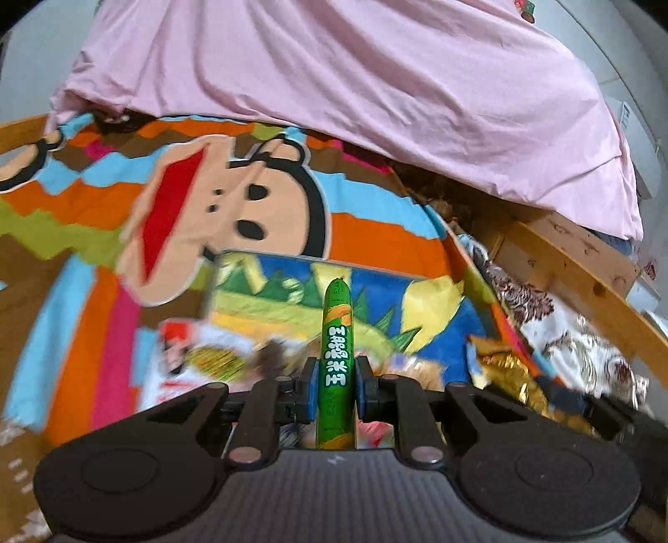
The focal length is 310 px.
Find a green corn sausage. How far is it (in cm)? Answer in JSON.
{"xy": [336, 359], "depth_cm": 14.1}
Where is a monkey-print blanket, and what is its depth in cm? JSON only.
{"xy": [217, 200], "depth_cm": 39.3}
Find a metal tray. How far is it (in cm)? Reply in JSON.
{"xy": [267, 261], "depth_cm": 38.5}
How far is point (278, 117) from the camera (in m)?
0.516
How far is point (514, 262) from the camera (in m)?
0.653
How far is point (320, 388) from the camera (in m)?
0.131
